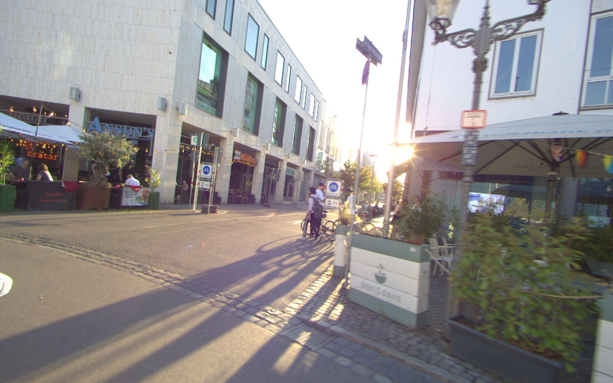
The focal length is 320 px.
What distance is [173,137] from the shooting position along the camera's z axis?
1578 centimetres

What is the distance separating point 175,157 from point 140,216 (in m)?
5.90

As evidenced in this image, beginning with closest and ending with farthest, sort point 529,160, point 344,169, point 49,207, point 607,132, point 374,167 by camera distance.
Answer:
1. point 607,132
2. point 529,160
3. point 49,207
4. point 374,167
5. point 344,169

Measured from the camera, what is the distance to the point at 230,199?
21.8m

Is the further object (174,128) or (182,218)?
(174,128)

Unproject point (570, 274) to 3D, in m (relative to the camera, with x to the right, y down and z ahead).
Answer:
(2.35, 0.64, 2.82)

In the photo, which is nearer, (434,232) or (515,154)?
(515,154)

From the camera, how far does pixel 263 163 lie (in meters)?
26.3

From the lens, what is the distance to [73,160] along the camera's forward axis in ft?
51.7

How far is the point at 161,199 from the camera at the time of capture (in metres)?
15.5

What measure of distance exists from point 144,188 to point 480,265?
12689mm

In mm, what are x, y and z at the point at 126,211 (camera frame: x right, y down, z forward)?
(-6757, 420, 11749)

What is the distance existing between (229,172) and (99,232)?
46.1 ft

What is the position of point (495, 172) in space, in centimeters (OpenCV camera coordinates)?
(498, -69, 834)

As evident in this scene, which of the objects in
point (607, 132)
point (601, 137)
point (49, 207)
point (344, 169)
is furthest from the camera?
point (344, 169)

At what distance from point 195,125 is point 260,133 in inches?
327

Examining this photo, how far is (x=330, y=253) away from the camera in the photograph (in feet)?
28.2

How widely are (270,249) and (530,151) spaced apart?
20.8 feet

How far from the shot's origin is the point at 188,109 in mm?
16630

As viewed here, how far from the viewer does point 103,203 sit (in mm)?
11105

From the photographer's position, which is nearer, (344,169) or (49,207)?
(49,207)

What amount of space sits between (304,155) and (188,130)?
1910 centimetres

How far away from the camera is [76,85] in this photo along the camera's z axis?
15.6 metres
